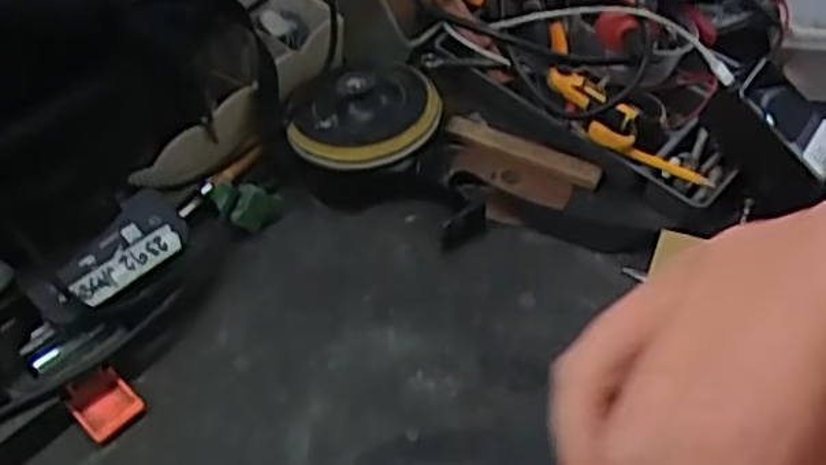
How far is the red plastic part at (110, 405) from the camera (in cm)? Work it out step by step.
Endpoints: (83, 378), (124, 428)
True size: about 4.1 cm
Size in pixels = sqrt((124 - 83)^2 + (428 - 378)^2) = 65 px
Focal length: about 850 px
Depth = focal length * true size / size in pixels = 850 * 4.1 / 65 = 53.6 cm
